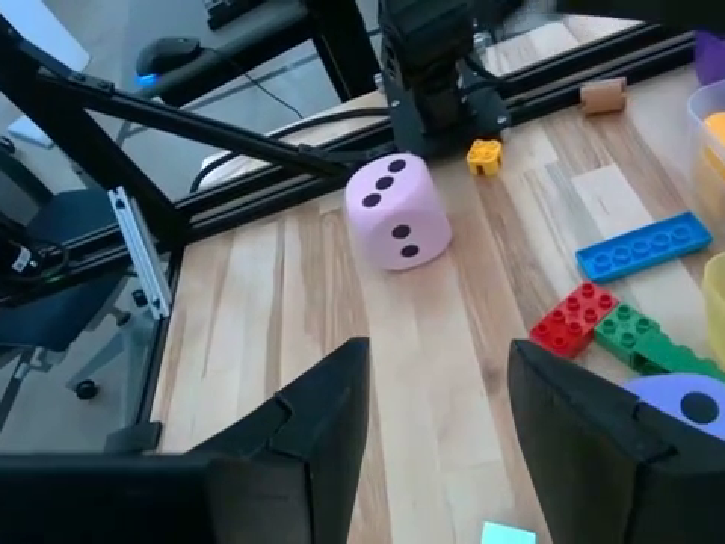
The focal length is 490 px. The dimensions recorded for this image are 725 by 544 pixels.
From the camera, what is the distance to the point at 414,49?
1.472ft

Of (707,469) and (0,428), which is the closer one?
(707,469)

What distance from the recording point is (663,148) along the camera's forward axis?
441 mm

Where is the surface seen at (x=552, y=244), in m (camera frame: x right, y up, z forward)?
(0.169, 0.025, 0.426)

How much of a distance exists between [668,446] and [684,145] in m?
0.478

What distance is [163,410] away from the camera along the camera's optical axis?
19.08 inches

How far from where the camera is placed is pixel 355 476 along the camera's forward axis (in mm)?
90

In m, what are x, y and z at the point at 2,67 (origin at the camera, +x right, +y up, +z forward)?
(-0.316, 0.180, 0.453)

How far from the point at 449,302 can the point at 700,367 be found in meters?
0.196

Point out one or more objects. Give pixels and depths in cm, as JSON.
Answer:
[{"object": "blue block", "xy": [644, 245], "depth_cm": 37.9}, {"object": "red block", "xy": [571, 319], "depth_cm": 35.7}, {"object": "green block", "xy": [651, 346], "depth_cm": 31.2}, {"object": "pink die", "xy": [397, 215], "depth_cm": 42.0}]

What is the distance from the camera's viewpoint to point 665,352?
306mm

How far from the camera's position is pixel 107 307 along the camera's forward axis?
1397 mm

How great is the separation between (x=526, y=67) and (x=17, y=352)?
1.343 m

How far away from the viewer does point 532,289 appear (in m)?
0.407

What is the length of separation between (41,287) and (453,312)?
0.567m

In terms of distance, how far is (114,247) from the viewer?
66.5cm

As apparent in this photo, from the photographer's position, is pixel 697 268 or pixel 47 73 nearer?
pixel 697 268

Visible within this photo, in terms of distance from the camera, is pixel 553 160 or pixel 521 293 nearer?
pixel 521 293
